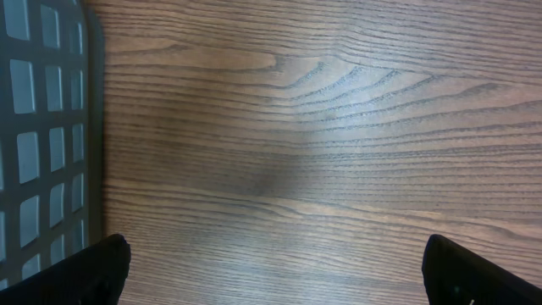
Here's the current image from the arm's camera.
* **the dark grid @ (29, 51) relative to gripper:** Left: 12.3 centimetres, up: 5.8 centimetres, forward: 7.6 centimetres.
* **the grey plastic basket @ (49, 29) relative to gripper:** Left: 12.5 centimetres, up: 6.7 centimetres, forward: 9.7 centimetres.
